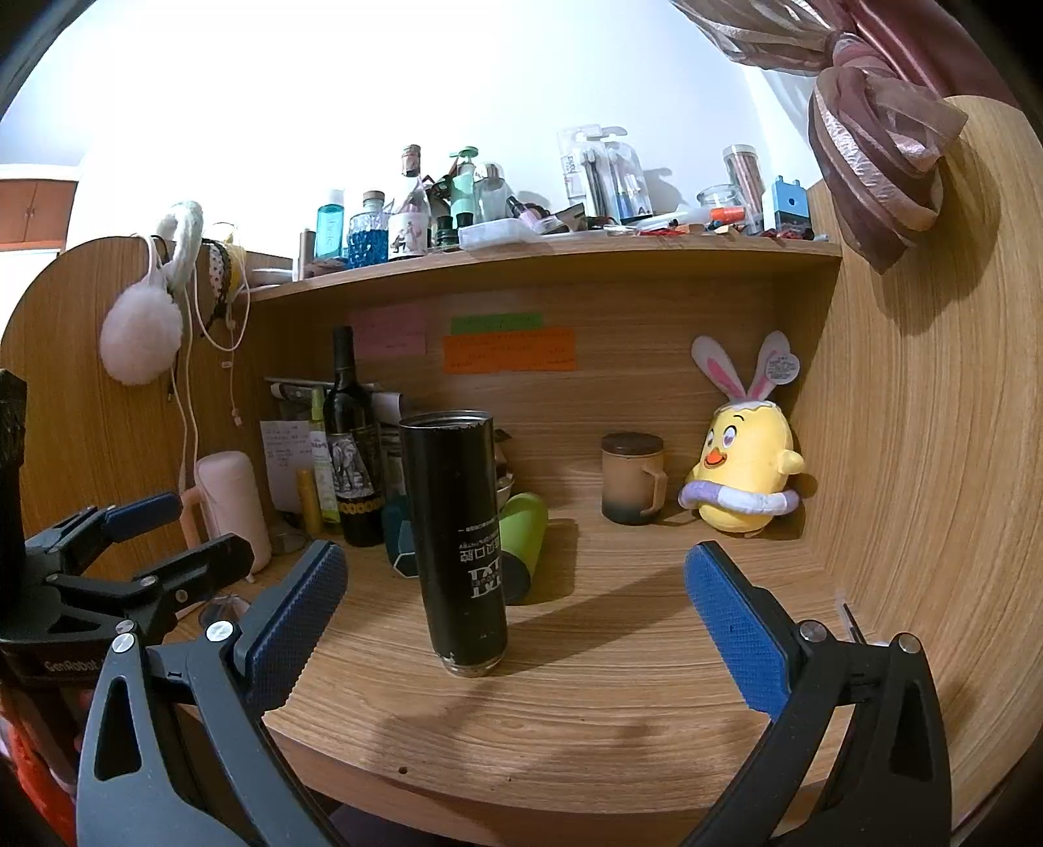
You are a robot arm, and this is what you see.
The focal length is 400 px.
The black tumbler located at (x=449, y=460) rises 0.21 metres from the work surface.
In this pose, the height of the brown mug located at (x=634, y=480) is 0.12 metres.
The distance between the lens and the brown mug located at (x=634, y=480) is 0.52 metres.
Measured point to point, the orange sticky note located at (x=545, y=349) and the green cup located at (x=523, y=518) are 0.27 metres apart.
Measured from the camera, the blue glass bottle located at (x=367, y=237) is 0.43 metres away.
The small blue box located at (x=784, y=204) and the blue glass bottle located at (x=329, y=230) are 0.63 metres apart.
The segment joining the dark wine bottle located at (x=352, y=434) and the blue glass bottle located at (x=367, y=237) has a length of 0.25 metres.
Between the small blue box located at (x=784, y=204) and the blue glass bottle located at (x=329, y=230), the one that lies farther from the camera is the blue glass bottle.
